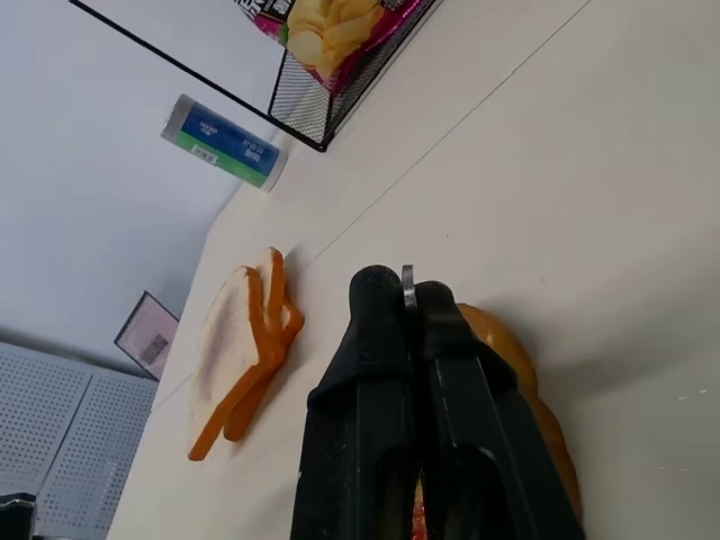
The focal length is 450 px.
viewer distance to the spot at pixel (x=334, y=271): 30.6 centimeters
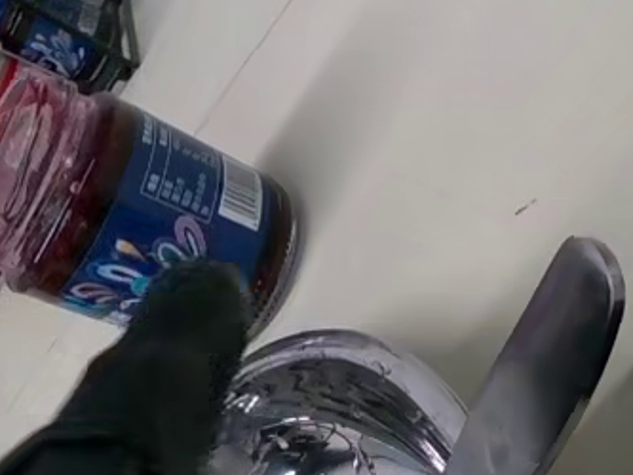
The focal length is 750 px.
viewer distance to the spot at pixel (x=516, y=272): 14.2 centimeters
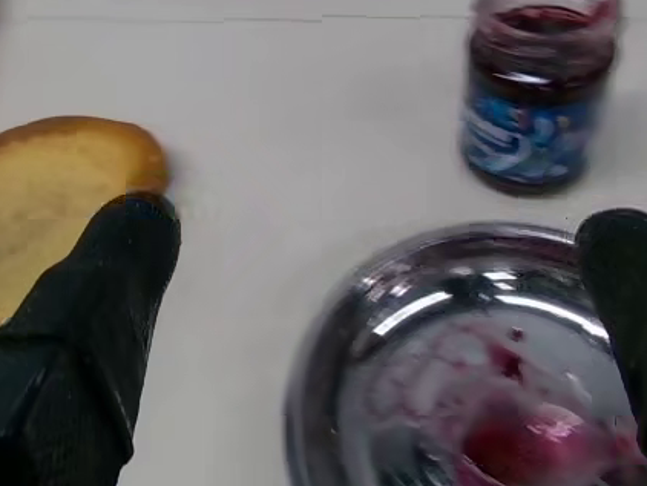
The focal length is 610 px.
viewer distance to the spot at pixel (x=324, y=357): 20.9 centimeters
